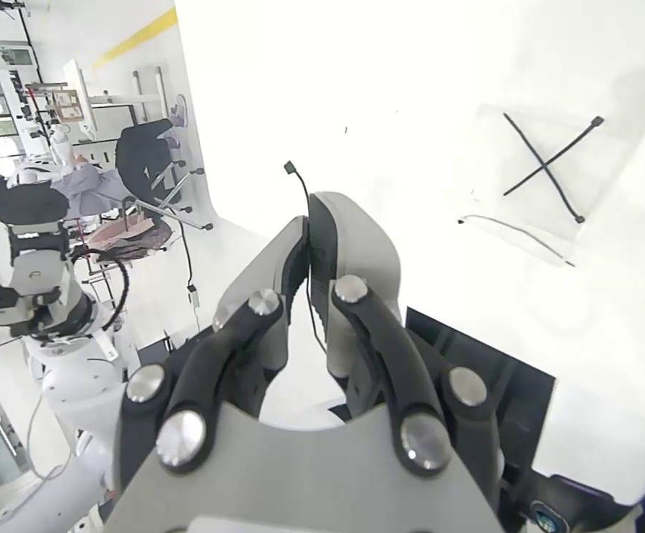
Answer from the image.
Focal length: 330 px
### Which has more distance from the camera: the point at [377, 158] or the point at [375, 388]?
the point at [377, 158]

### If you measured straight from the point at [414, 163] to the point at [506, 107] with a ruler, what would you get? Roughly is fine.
approx 10cm

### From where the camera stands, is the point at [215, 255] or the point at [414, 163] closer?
That's the point at [414, 163].

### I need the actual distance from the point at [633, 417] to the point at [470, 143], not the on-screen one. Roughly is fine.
Around 60cm, point to point.

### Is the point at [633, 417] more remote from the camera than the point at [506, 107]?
yes

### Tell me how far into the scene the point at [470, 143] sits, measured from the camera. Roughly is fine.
28cm, roughly.

